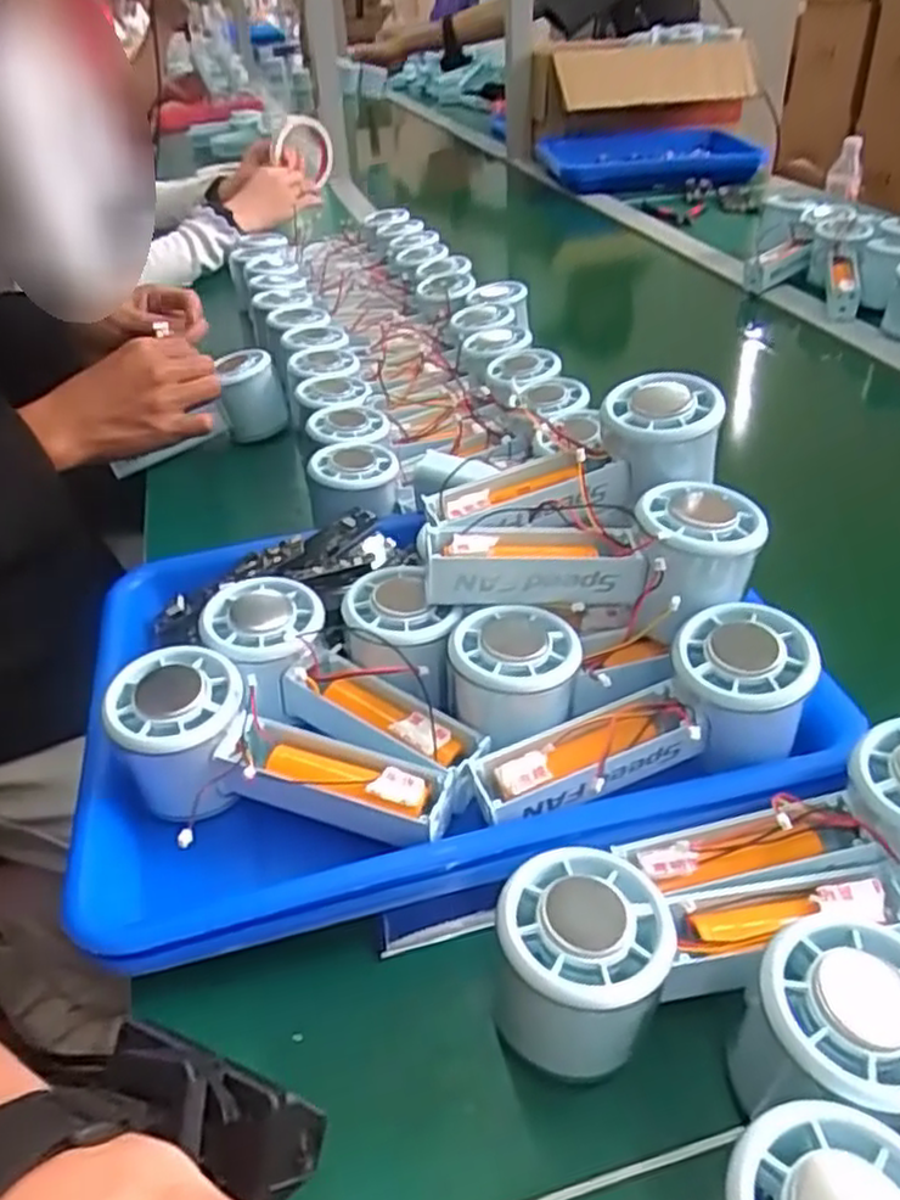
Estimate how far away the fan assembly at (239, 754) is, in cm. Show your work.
Edges: (113, 681), (435, 840)
True size ≈ 15.6 cm
Apparent size = √((435 - 113)² + (840 - 681)²) = 359 px
Focal length ≈ 850 px
Depth = focal length × true size / apparent size = 850 × 15.6 / 359 = 36.9 cm
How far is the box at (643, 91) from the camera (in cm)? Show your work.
Edges: (530, 92), (757, 81)
True size ≈ 39.0 cm
Apparent size = √((757 - 530)² + (92 - 81)²) = 227 px
Depth = focal length × true size / apparent size = 850 × 39.0 / 227 = 146.0 cm
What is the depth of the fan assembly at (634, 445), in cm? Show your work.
Edges: (432, 525), (724, 397)
True size ≈ 15.8 cm
Apparent size = √((724 - 432)² + (525 - 397)²) = 319 px
Depth = focal length × true size / apparent size = 850 × 15.8 / 319 = 42.1 cm
